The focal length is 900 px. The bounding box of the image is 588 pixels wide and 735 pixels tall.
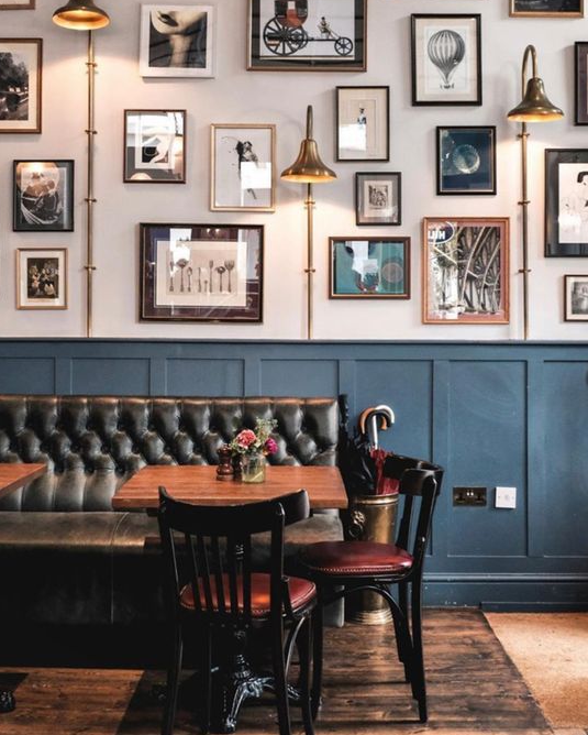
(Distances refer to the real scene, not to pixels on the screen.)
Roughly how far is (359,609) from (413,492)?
4.53ft

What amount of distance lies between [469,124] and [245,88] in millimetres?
1327

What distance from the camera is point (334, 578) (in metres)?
3.66

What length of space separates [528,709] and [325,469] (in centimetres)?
135

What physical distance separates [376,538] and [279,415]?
844mm

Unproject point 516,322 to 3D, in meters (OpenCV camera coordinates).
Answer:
(1.29, -0.26, 5.24)

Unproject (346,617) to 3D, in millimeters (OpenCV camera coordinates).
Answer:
(281, 1333, 4857)

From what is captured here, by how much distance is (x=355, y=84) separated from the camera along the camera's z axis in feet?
17.1

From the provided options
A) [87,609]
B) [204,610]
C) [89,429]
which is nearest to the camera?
[204,610]

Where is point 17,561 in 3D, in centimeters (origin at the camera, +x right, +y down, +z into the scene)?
(-129, 90, 419)

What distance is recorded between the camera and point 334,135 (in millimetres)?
5214

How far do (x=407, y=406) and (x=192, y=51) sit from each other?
7.93 feet

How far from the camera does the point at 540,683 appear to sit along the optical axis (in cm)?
404

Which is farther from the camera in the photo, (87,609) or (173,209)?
(173,209)

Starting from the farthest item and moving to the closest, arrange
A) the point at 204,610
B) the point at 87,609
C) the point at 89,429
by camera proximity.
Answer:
the point at 89,429, the point at 87,609, the point at 204,610

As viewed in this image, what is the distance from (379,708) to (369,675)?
0.36 meters

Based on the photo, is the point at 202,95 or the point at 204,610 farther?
the point at 202,95

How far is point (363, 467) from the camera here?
491 cm

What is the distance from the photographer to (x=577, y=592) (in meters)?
5.21

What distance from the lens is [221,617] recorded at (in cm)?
312

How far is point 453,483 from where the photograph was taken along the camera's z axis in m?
5.22

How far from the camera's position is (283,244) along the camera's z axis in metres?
5.24

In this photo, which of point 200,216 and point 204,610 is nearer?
point 204,610
